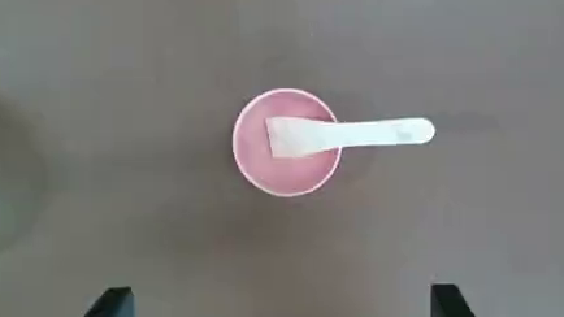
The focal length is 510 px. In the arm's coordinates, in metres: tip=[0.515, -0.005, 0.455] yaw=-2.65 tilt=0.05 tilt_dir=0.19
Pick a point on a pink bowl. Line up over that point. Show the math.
Pink bowl: at (280, 177)
Going straight down, the gripper lands at: (327, 124)
Offset right in the picture ≈ -0.055 m
Offset up in the picture ≈ -0.064 m
Picture right, in the arm's axes = (cos(yaw), sin(yaw)) = (cos(-2.65), sin(-2.65)) = (-0.882, -0.472)
Picture up, in the arm's axes = (-sin(yaw), cos(yaw)) = (0.472, -0.882)
Move = offset right × picture right + offset up × picture up = -0.055 × (-0.882, -0.472) + (-0.064) × (0.472, -0.882) = (0.018, 0.082) m
New position = tip + move = (0.515, -0.005) + (0.018, 0.082) = (0.533, 0.077) m
Distance to move = √(0.018² + 0.082²) = 0.084 m
Lined up already (within 0.02 m)? 0.084 ≥ 0.02, so no
